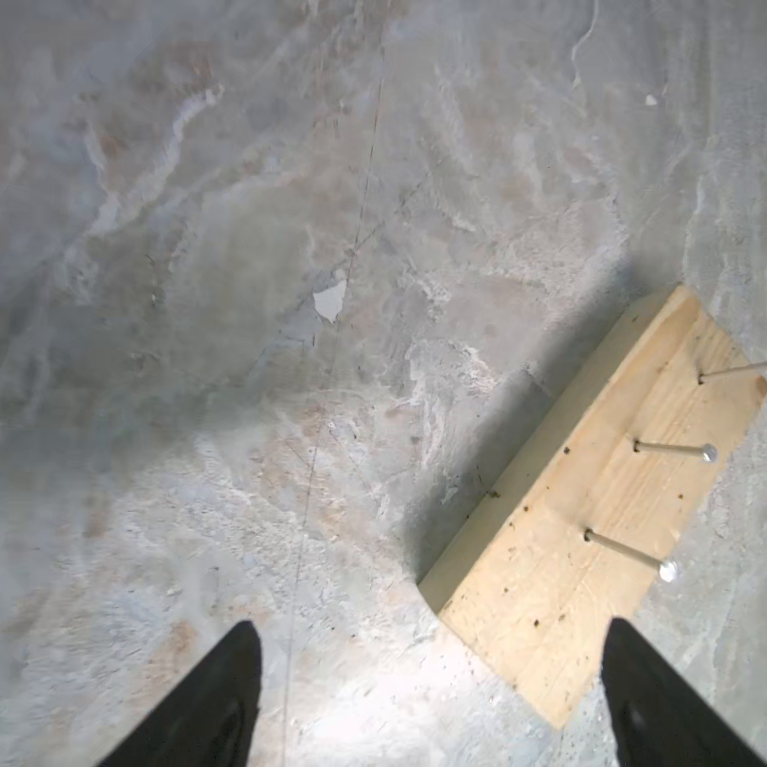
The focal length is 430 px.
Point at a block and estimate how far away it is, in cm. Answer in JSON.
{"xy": [525, 589], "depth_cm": 19.0}
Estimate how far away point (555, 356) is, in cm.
24.6
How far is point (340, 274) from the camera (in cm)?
22.0
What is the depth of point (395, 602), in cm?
21.4
